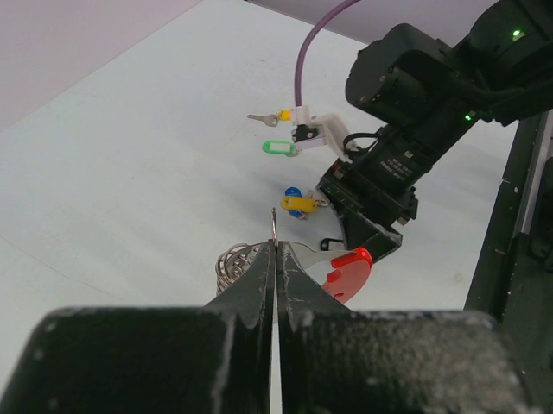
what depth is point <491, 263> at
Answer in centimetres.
Roughly 44 cm.
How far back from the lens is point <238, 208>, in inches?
The camera is 18 in from point <238, 208>.
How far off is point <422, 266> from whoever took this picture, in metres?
0.43 m from the camera.
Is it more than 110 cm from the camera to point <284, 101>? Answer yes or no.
No.
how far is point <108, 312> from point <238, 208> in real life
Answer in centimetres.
I'd say 43 cm.
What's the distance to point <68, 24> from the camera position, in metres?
0.53 m from the camera.
